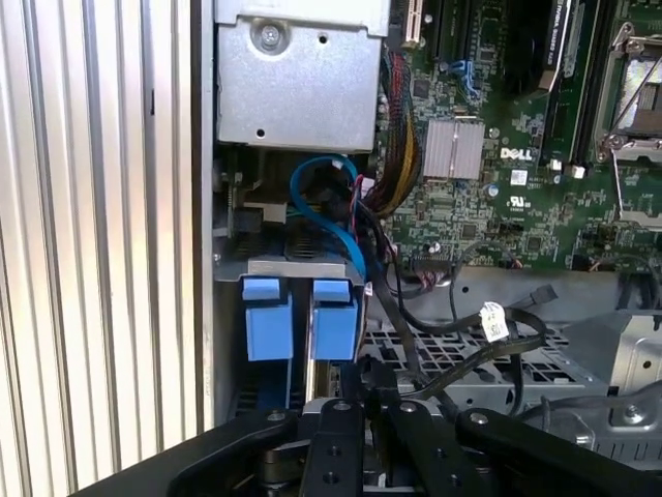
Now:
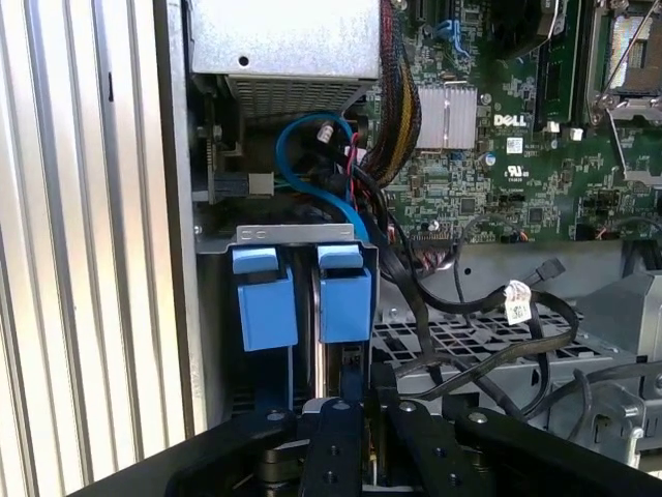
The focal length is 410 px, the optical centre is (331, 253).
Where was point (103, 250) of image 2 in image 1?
[139, 246]
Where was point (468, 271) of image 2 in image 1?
[465, 290]
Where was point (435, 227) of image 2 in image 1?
[436, 248]
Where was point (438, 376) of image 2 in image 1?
[420, 387]
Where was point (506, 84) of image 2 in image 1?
[515, 119]
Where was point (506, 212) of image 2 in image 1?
[505, 239]
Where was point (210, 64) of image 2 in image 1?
[233, 135]
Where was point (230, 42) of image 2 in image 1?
[250, 118]
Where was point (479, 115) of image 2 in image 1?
[486, 148]
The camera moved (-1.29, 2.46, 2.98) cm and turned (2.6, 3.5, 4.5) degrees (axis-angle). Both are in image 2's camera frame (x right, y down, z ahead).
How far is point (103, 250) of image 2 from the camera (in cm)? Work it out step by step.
In image 1: (139, 246)
Lens distortion: small
Without the rotation = (139, 246) rotated by (-2.6, -3.5, -4.5) degrees = (108, 281)
Disparity in y = 281 - 250 = 31 px
Pixels from centre = 281 - 253 = 28 px
Depth = (focal length × move down - pixels from centre × move ahead) / disparity = (410 × 2.46 - 28 × 2.98) / 31 = (1008.6 - 83.44) / 31 = 925.16 / 31 = 29.8 cm
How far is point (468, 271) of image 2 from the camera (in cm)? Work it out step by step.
In image 1: (465, 290)
Lens distortion: small
Without the rotation = (465, 290) rotated by (-2.6, -3.5, -4.5) degrees = (442, 298)
Disparity in y = 298 - 271 = 27 px
Pixels from centre = 298 - 253 = 45 px
Depth = (focal length × move down - pixels from centre × move ahead) / disparity = (410 × 2.46 - 45 × 2.98) / 27 = (1008.6 - 134.1) / 27 = 874.5 / 27 = 32.4 cm
